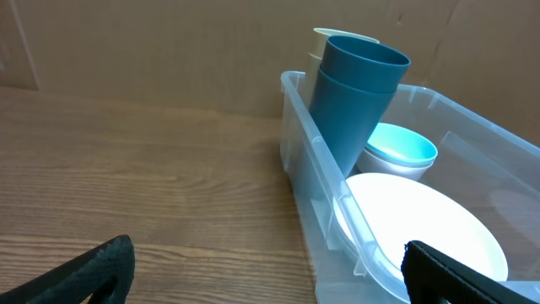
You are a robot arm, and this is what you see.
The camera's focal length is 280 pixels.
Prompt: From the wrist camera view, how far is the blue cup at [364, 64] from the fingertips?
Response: 0.216 metres.

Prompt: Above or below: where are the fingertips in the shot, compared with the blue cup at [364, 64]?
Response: Below.

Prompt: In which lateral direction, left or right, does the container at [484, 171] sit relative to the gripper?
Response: Right.

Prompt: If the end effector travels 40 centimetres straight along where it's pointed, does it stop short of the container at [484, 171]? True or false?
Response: False.

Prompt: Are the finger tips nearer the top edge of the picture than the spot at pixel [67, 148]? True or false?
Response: False.

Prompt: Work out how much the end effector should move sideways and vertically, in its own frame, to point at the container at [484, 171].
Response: Right 0.291 metres / down 0.114 metres.

